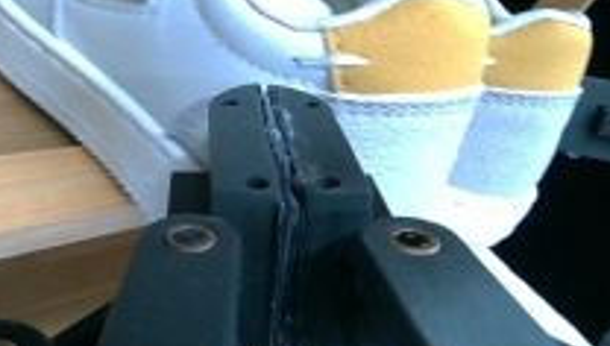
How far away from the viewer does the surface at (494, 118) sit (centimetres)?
18.6 centimetres from the camera.
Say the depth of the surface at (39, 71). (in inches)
Close to 5.7 inches.
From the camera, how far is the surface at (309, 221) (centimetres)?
The depth is 8.1 centimetres.
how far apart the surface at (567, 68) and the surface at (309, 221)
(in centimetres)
I get 13.1 centimetres.
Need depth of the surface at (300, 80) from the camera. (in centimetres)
Its depth is about 12.1 centimetres.
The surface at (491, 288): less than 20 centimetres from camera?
Yes
